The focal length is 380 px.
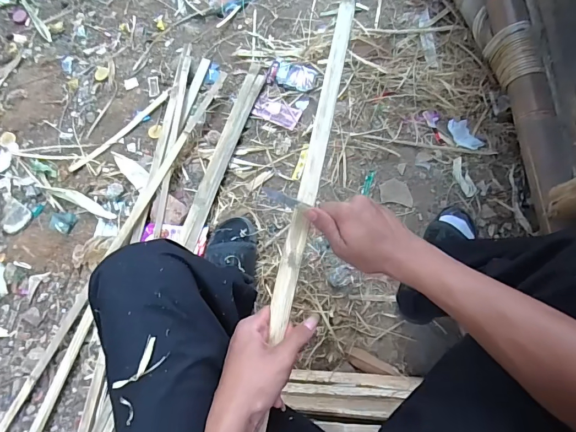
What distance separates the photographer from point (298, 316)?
2.662ft

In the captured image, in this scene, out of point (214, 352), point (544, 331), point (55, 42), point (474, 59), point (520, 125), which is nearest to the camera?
point (544, 331)

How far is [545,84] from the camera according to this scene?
63.1 centimetres

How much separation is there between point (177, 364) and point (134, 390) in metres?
0.043

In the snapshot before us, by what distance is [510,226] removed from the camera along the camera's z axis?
0.816m

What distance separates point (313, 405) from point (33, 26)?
114.9 cm

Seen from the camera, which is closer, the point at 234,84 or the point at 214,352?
the point at 214,352

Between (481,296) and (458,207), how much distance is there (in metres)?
0.530

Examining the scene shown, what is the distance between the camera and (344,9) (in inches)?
21.91

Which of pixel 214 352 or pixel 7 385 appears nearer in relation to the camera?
pixel 214 352

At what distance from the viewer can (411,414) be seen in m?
0.406

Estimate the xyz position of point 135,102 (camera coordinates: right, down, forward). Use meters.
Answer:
(-0.381, -0.285, 0.960)

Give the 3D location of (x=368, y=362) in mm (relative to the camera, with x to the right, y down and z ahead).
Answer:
(161, 294, 770)

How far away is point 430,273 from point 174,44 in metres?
0.907

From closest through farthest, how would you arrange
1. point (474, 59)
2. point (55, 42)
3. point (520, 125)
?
point (520, 125) < point (474, 59) < point (55, 42)

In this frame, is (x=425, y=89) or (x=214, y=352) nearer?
(x=214, y=352)

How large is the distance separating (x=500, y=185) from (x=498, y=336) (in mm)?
611

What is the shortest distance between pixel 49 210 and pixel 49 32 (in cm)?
49.2

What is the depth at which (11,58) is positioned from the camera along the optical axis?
99.2 centimetres

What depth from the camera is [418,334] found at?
2.543 feet

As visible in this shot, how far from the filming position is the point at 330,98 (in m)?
0.505

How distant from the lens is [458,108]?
35.34 inches

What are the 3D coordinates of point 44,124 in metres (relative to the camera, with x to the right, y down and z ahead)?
(-0.606, -0.227, 0.955)
